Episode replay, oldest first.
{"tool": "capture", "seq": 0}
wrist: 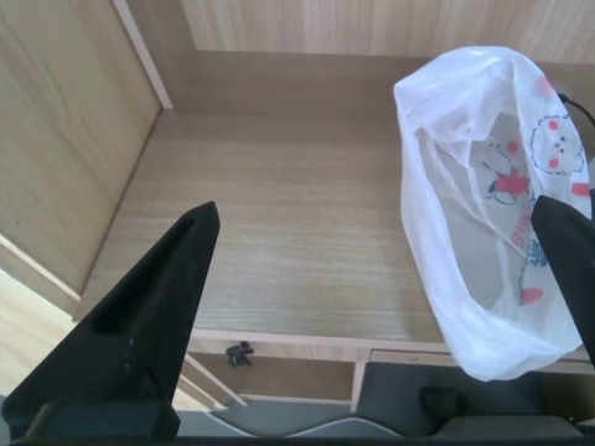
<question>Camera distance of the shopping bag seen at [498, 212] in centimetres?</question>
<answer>45.9 centimetres</answer>
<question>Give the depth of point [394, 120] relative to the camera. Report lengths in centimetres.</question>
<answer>55.6 centimetres</answer>
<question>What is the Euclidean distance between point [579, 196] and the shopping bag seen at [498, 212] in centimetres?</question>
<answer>9.1 centimetres</answer>
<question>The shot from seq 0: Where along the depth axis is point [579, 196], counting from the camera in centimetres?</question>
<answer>38.0 centimetres</answer>
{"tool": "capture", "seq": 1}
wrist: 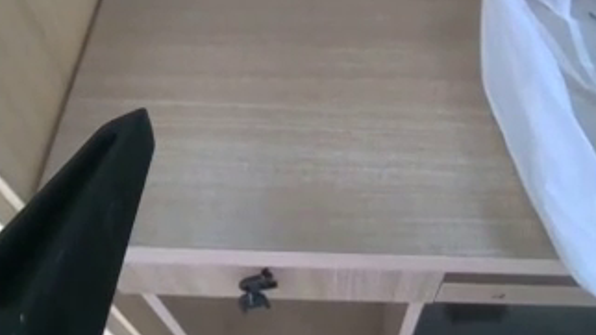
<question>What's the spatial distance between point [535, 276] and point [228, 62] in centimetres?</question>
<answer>29.5 centimetres</answer>
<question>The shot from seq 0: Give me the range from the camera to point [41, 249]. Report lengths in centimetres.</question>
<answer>39.6 centimetres</answer>
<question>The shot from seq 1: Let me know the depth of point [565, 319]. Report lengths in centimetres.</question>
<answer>109.4 centimetres</answer>
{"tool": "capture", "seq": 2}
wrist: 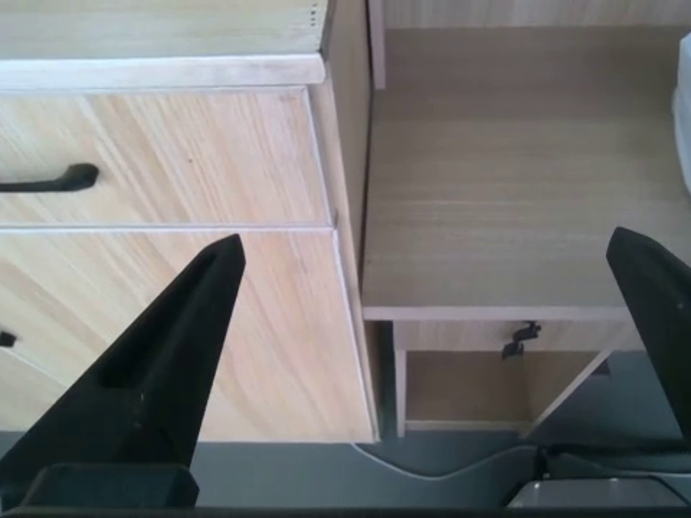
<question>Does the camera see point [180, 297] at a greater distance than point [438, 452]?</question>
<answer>no</answer>
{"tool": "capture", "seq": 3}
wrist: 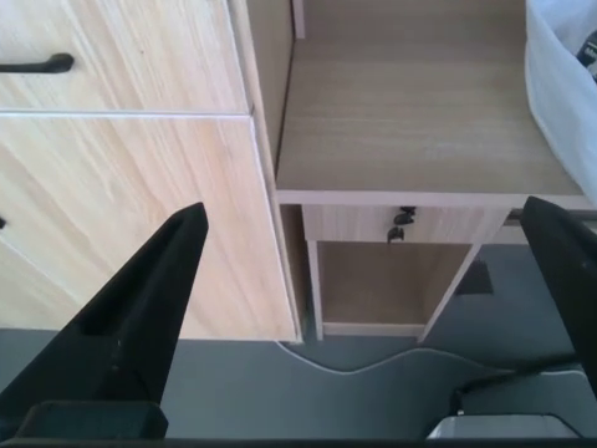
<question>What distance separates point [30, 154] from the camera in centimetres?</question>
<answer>49.6 centimetres</answer>
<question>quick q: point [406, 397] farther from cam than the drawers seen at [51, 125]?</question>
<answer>yes</answer>
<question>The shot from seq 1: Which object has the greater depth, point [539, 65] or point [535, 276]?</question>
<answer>point [535, 276]</answer>
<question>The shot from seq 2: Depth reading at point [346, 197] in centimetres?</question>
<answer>35.9 centimetres</answer>
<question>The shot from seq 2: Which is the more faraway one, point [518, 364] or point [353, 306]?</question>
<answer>point [518, 364]</answer>
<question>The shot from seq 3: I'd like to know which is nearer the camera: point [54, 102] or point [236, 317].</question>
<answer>point [54, 102]</answer>
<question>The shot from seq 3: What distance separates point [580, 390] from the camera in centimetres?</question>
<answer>99.3 centimetres</answer>
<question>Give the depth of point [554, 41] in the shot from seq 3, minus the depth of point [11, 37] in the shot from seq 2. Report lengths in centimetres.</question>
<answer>20.2 centimetres</answer>
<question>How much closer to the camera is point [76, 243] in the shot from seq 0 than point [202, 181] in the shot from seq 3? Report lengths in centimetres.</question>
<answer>7.1 centimetres</answer>
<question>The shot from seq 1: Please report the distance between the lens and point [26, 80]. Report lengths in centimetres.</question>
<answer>44.5 centimetres</answer>
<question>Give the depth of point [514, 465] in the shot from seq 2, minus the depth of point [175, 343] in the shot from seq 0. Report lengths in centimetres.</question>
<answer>87.8 centimetres</answer>
